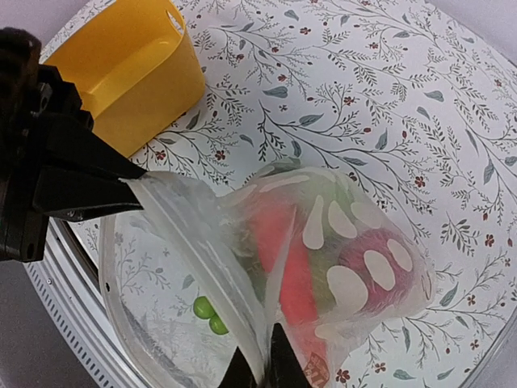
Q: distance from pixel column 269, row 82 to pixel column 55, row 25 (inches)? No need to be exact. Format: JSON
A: {"value_in": 27}
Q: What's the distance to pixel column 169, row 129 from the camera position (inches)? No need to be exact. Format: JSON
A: {"value_in": 15}
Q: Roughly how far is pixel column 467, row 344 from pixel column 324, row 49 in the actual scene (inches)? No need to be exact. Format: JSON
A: {"value_in": 18}
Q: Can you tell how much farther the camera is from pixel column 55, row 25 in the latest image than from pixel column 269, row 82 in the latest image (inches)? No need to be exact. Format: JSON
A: {"value_in": 7}
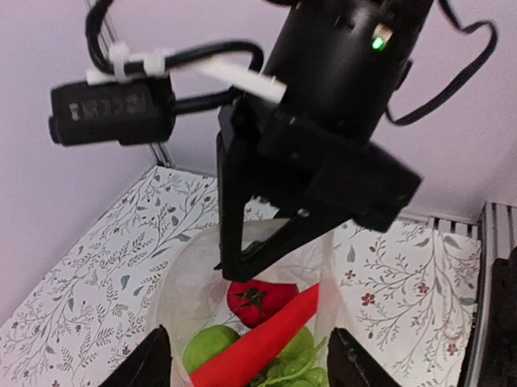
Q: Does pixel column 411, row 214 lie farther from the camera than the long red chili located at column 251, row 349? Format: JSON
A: {"value": true}
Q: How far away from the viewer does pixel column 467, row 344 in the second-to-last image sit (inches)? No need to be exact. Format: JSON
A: {"value_in": 9}
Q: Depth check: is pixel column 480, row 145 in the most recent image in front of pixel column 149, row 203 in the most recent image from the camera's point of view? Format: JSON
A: {"value": true}
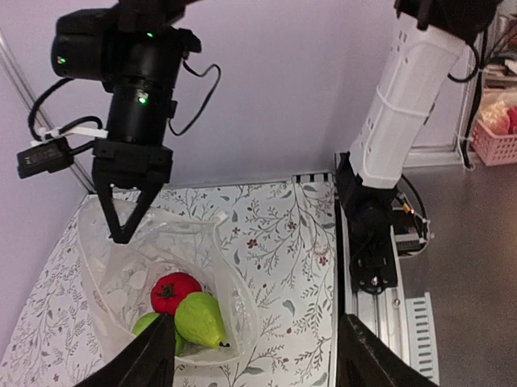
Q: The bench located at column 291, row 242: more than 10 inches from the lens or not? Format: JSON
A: {"value": true}
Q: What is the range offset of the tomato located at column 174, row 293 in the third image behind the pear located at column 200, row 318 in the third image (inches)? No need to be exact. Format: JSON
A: {"value_in": 2}
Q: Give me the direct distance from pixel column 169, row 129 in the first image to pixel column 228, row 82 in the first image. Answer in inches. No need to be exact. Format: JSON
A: {"value_in": 4}
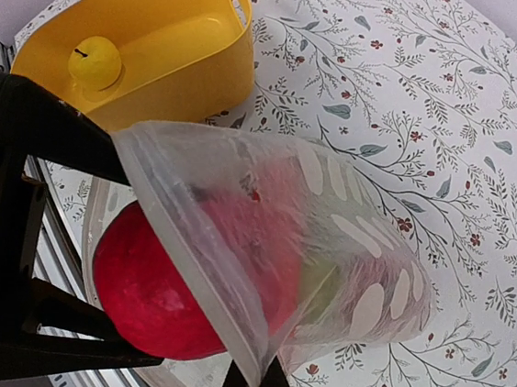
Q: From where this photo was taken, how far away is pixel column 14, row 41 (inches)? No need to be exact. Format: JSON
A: {"value_in": 22}
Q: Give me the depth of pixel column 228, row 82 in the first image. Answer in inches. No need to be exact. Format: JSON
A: {"value_in": 15}
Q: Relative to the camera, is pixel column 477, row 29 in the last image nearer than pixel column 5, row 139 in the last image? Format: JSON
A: {"value": false}
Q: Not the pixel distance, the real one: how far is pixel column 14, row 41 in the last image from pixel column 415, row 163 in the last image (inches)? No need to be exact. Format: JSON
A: {"value_in": 35}
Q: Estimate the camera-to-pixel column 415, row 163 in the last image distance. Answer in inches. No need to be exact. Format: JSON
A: {"value_in": 13}
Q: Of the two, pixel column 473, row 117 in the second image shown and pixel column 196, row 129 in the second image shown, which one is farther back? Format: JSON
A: {"value": "pixel column 196, row 129 in the second image shown"}
